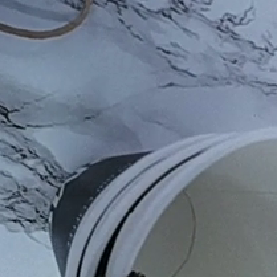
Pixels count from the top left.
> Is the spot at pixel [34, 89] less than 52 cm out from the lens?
yes
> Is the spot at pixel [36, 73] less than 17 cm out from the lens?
no
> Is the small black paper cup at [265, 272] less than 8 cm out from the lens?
no
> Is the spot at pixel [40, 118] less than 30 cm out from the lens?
yes
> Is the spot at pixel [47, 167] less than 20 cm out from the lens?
no
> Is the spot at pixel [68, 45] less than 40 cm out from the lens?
yes
